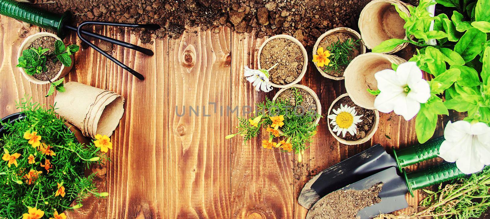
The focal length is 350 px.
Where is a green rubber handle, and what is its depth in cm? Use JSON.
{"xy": [431, 176], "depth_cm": 59.9}
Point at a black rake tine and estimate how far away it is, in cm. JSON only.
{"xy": [112, 40], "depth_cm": 56.1}
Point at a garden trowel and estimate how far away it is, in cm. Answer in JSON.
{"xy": [364, 168], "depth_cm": 61.9}
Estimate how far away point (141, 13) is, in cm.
62.3
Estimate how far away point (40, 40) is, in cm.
60.4
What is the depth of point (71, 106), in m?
0.580
